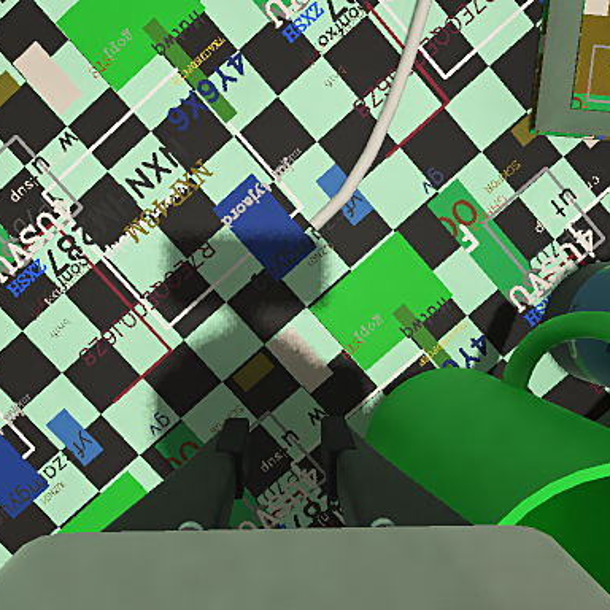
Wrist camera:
Quick sanity check: is the mug at pixel (x=552, y=450) closer than 13 centimeters to the end effector tips?
yep
Quick sanity check: is the spot at pixel (x=367, y=196) closer than 5 centimeters to the end effector tips?
nope
Quick sanity check: is the spot at pixel (x=67, y=159) closer than 8.2 centimeters to the end effector tips?
nope
